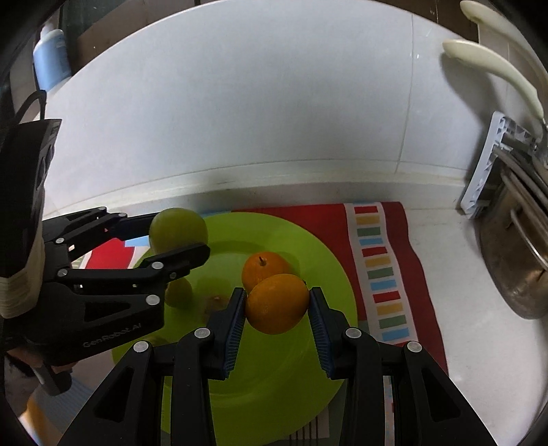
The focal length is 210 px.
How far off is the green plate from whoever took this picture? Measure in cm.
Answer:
Depth: 11.8 cm.
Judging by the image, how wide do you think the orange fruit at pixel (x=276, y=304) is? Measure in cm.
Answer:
Roughly 2.9 cm.
